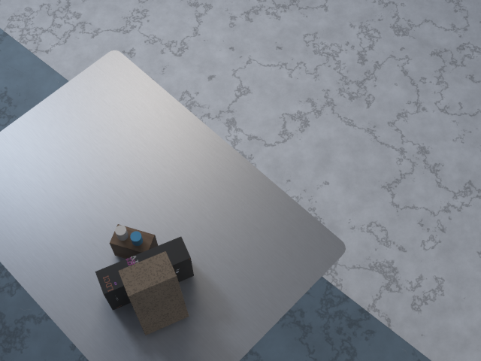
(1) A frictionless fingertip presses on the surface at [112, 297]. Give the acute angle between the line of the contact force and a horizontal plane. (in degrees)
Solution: 0 deg.
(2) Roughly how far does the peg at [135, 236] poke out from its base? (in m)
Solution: 0.02 m.
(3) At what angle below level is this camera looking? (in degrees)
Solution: 62 deg.
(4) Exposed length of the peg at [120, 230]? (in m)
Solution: 0.02 m.
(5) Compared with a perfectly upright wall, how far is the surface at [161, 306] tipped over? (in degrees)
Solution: 11 deg.
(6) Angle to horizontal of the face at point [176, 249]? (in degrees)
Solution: 0 deg.
